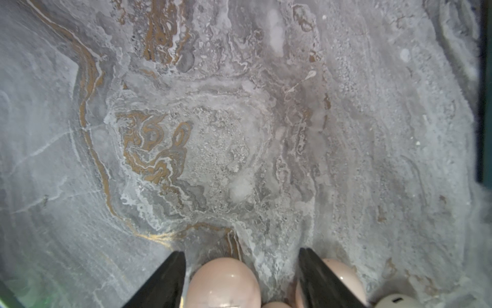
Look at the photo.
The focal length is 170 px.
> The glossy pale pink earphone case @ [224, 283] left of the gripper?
Yep
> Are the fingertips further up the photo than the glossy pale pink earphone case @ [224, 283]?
Yep
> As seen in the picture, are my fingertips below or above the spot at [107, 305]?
Above
